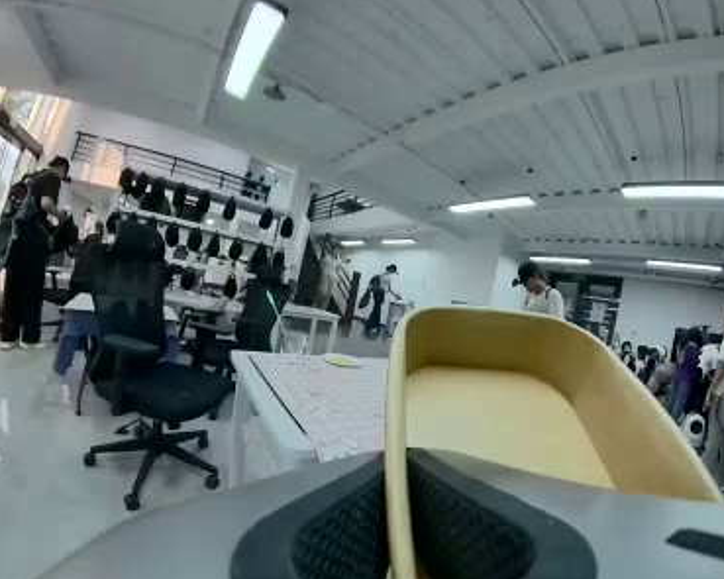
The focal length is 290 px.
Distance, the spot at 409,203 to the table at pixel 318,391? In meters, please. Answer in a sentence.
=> From the spot at 409,203 to the table at pixel 318,391 it is 4.8 metres.
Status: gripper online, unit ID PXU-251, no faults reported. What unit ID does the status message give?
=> The unit ID is PXU-251.
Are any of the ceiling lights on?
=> Yes, several are lit.
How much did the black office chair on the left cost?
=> Can't tell from the photo.
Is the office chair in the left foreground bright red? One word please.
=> No
